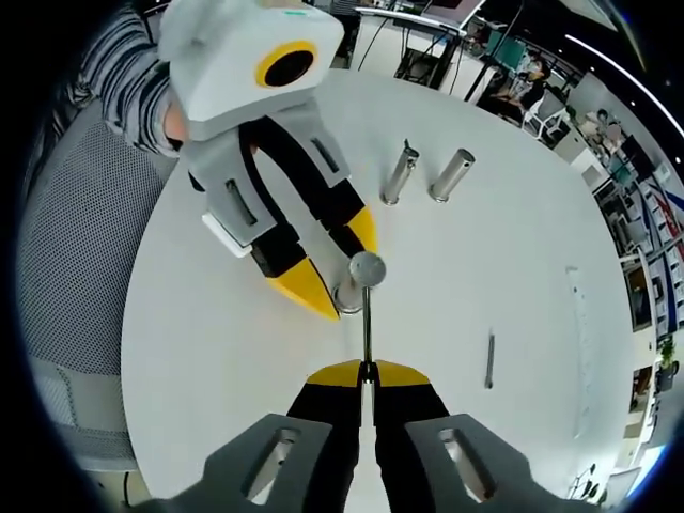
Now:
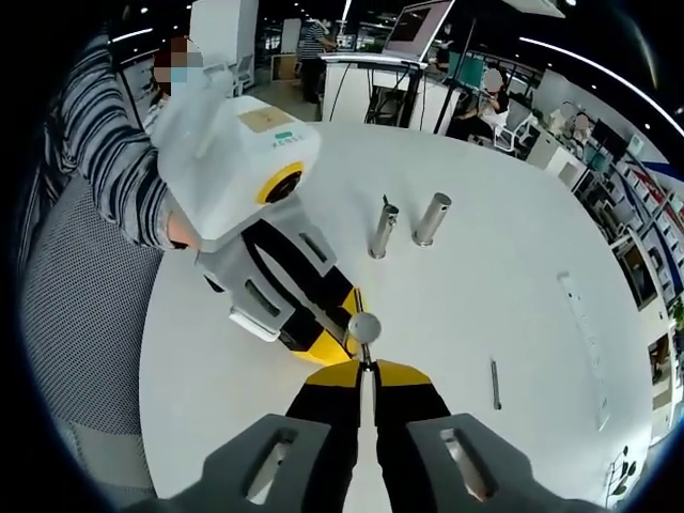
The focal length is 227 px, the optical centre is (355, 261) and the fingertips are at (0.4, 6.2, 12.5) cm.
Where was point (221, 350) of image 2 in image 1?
[210, 280]
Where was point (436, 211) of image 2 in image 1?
[458, 166]
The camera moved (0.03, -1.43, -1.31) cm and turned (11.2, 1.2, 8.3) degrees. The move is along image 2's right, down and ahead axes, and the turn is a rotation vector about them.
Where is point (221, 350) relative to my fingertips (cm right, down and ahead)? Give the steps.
Match in image 1: (210, 280)
Lens distortion: too large to triangulate
Depth by eye: about 15.8 cm
Right of the camera: about -11.5 cm
Down from the camera: about 7.6 cm
From the fingertips = (right, down, depth) - fingertips = (-11.5, 7.6, 15.8) - (0.4, 6.2, 12.5) = (-11.9, 1.4, 3.3) cm
Would the fingertips close on that exact spot? no
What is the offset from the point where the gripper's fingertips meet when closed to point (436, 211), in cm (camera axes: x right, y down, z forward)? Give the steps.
Match in image 1: (458, 166)
Lens distortion: too large to triangulate
Depth by eye: about 21.5 cm
Right of the camera: about 8.1 cm
Down from the camera: about -5.1 cm
From the fingertips = (right, down, depth) - fingertips = (8.1, -5.1, 21.5) - (0.4, 6.2, 12.5) = (7.7, -11.3, 9.0) cm
Would the fingertips close on that exact spot? no
